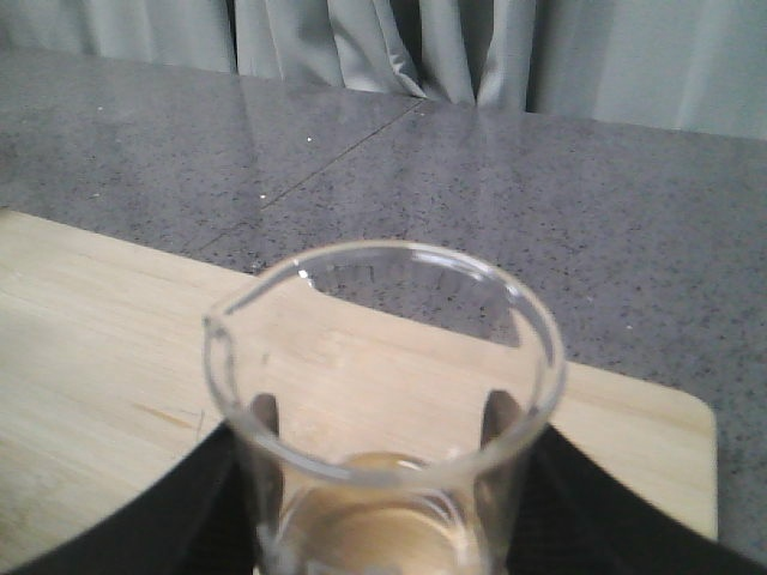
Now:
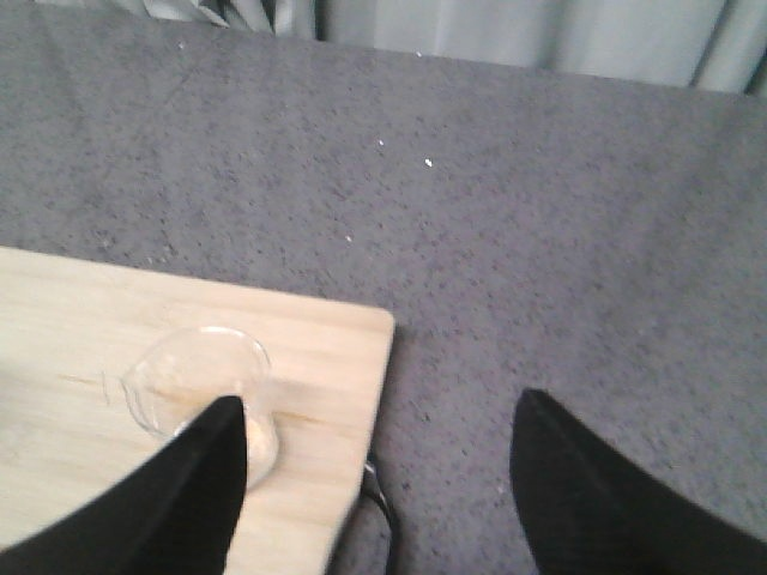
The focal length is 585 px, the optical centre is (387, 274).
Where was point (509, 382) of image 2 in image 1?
out of view
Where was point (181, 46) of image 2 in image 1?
[375, 109]
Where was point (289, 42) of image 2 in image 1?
[495, 111]
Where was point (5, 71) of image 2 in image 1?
[194, 115]
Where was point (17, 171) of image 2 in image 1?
[176, 190]
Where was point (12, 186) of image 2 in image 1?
[166, 202]
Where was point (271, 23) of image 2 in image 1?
[475, 96]
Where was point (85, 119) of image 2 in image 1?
[263, 155]
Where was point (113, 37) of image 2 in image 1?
[307, 100]
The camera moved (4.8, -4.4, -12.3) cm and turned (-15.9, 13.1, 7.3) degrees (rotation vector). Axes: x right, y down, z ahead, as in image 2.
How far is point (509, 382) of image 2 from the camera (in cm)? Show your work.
Match in image 1: out of view, so can't triangulate
Depth ≈ 30.7 cm
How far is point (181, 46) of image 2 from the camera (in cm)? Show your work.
Match in image 1: (375, 109)
Lens distortion: small
Without the rotation = (375, 109) rotated by (15.9, -13.1, -7.3) degrees = (190, -85)
Parallax in y = -85 - 46 = -131 px
Pixels from centre = -85 - 274 = -359 px
Depth = (focal length * move down - pixels from centre * move ahead) / parallax = (585 * (-4.4) - (-359) * (-12.3)) / (-131) = (-2574 - 4415.7) / (-131) = -6989.7 / (-131) = 53.4 cm
